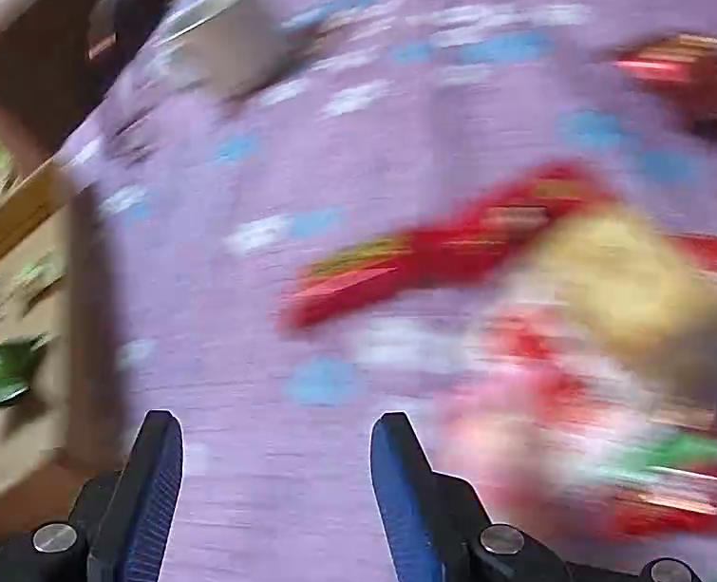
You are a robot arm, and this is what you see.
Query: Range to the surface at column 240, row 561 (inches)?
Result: 7.7
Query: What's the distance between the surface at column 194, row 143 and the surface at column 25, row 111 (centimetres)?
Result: 116.7
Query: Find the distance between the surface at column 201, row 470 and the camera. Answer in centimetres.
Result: 22.8
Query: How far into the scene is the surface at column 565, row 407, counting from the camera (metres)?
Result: 0.162
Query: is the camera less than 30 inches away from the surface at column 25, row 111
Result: Nope.
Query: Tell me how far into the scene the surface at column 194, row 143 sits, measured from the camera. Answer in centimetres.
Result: 39.4
